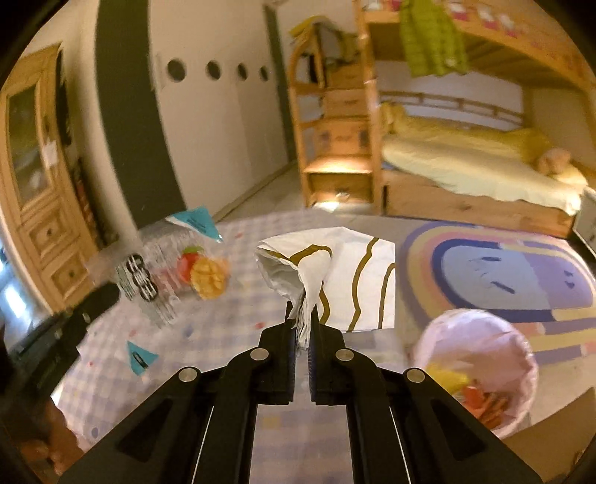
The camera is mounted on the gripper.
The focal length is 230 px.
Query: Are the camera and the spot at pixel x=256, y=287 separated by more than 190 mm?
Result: Yes.
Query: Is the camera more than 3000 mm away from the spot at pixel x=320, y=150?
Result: No.
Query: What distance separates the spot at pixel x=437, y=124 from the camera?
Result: 1687 mm.
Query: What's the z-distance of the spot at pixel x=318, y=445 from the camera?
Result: 129 mm.
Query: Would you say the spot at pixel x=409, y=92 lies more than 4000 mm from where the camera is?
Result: No.
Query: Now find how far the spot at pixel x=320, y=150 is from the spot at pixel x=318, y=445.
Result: 1663 mm.
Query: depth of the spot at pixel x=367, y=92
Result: 923 mm.
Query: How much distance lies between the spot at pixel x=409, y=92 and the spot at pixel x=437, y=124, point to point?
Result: 473 mm.
